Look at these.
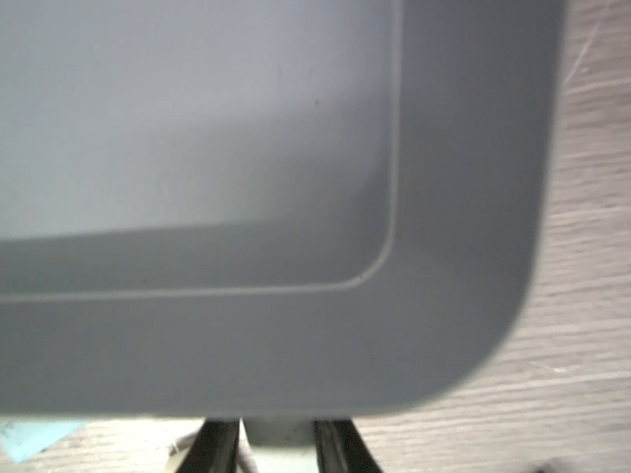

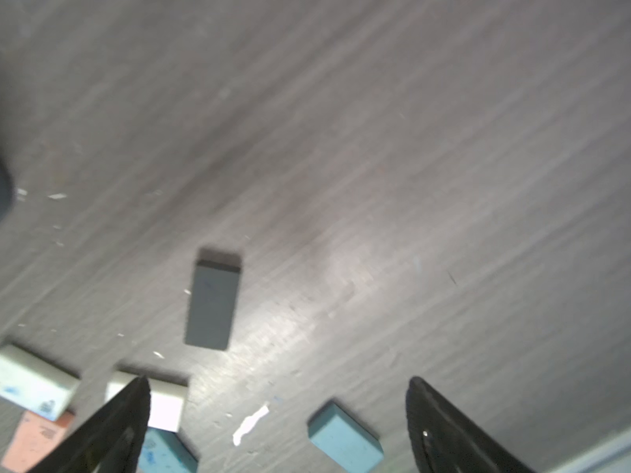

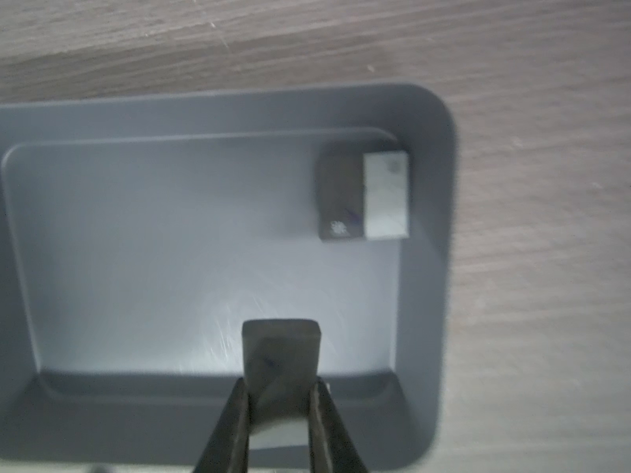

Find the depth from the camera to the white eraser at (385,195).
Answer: 15.7 centimetres
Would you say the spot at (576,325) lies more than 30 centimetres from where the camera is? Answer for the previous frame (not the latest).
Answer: no
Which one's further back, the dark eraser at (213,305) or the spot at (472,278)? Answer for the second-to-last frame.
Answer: the spot at (472,278)
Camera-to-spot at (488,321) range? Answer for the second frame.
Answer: 17.1 centimetres
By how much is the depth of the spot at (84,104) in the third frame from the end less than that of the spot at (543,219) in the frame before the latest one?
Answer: 9.1 centimetres
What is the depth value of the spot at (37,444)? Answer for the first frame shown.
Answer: 8.1 centimetres
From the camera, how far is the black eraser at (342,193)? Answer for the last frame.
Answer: 15.4 centimetres
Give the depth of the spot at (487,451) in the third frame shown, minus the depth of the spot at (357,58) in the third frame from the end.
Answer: 12.3 centimetres
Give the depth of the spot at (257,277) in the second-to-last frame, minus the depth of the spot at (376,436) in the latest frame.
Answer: -2.3 centimetres
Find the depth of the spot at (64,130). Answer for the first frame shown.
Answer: 7.1 centimetres
